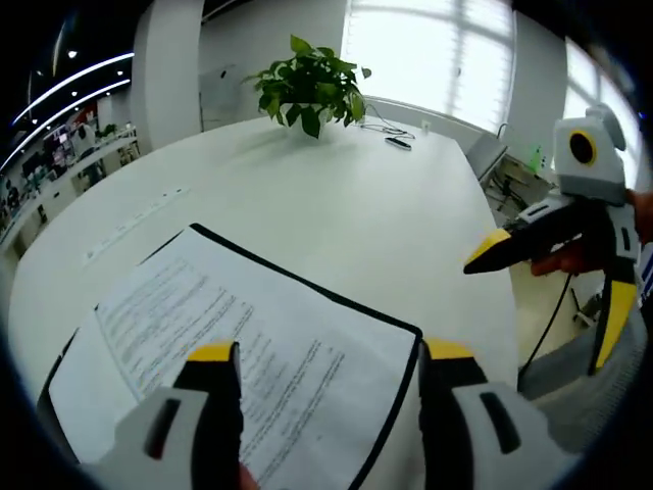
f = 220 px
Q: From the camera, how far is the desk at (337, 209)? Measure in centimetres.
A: 32.1 cm
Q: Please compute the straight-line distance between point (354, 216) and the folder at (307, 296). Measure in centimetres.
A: 16.1 cm
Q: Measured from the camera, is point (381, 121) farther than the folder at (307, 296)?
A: yes
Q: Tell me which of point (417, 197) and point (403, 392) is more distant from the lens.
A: point (417, 197)
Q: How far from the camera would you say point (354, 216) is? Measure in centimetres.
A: 31.0 cm
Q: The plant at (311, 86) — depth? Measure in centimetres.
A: 50.9 cm
